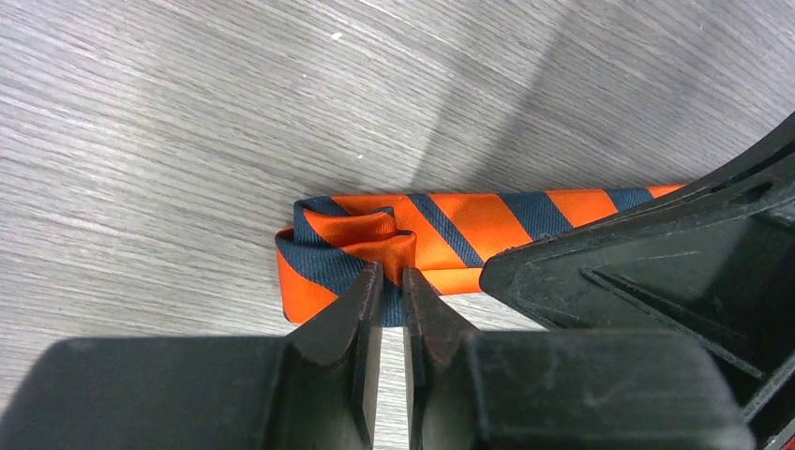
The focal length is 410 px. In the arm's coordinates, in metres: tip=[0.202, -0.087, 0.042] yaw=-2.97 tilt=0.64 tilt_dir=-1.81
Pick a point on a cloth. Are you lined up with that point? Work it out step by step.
Cloth: at (431, 232)
Where the gripper would land if it went straight down: (388, 272)
Offset right in the picture ≈ 0.024 m
Offset up in the picture ≈ 0.008 m
Picture right, in the arm's axes = (cos(yaw), sin(yaw)) = (cos(-2.97), sin(-2.97)) = (-0.985, -0.171)
Picture up, in the arm's axes = (-sin(yaw), cos(yaw)) = (0.171, -0.985)
Move = offset right × picture right + offset up × picture up = 0.024 × (-0.985, -0.171) + 0.008 × (0.171, -0.985) = (-0.022, -0.012) m
Goal = tip + move = (0.202, -0.087) + (-0.022, -0.012) = (0.180, -0.099) m
Distance to move = √((-0.022)² + (-0.012)²) = 0.025 m
Lined up (within 0.02 m)? 0.025 ≥ 0.02, so no
